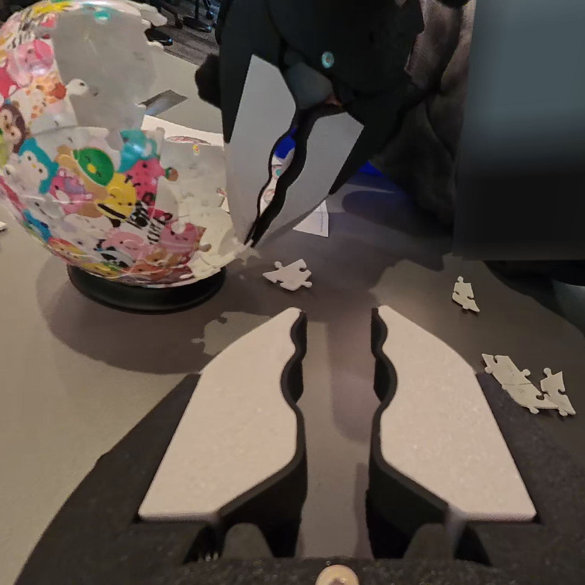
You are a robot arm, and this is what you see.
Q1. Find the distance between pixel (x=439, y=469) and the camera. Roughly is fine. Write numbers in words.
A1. six centimetres

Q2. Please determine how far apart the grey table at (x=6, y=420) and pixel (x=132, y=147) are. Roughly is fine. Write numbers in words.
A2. thirteen centimetres

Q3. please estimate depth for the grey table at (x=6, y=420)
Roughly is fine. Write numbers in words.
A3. seventeen centimetres

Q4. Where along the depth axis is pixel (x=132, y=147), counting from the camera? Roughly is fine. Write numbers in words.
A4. sixteen centimetres

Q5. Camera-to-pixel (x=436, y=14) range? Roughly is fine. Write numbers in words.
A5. twenty-six centimetres

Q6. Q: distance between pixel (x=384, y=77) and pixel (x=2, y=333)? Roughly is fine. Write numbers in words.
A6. twenty-three centimetres

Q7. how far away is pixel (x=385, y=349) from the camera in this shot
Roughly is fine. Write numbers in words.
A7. ten centimetres

